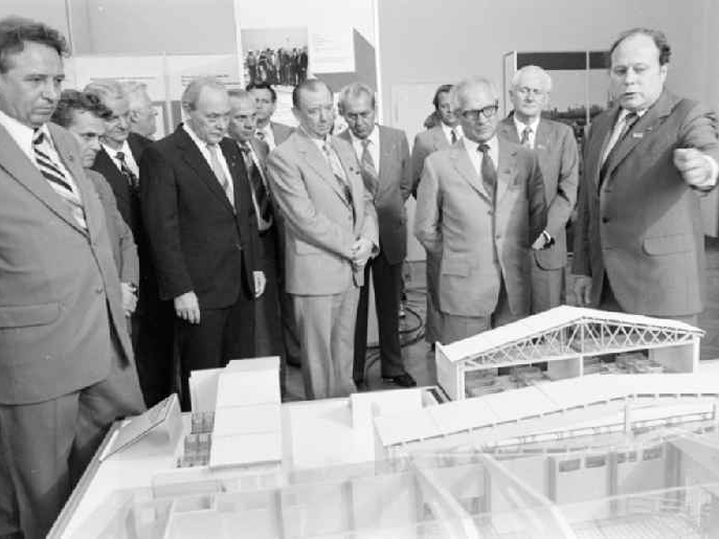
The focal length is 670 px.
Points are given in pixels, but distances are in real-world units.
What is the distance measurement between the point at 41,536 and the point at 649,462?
161 cm

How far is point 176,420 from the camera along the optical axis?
1.83 meters

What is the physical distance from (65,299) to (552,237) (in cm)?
207

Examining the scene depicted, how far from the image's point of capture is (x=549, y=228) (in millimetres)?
3157

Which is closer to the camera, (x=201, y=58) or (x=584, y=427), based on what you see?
(x=584, y=427)

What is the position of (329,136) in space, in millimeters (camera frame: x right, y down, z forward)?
(-142, -627, 3155)

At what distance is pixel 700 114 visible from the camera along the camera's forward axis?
7.32 ft

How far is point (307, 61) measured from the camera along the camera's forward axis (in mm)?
4476

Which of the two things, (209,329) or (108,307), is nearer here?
(108,307)

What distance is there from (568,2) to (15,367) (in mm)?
7633

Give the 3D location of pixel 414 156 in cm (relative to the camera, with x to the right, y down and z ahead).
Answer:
(38, -77, 452)

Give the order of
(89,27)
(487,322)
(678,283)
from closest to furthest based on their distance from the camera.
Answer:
(678,283)
(487,322)
(89,27)

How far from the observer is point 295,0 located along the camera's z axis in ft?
14.0

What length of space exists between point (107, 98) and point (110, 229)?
2.36 feet

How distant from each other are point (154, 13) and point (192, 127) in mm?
5242

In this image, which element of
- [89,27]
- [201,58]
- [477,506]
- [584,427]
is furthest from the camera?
[89,27]

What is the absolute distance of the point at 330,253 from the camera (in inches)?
121

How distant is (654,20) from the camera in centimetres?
788

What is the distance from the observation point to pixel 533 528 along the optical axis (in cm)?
90

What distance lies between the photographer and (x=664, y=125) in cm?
227

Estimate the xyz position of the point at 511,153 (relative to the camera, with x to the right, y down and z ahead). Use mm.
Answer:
(641, -491, 2799)

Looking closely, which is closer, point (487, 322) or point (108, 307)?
point (108, 307)

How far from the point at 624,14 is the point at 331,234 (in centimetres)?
651
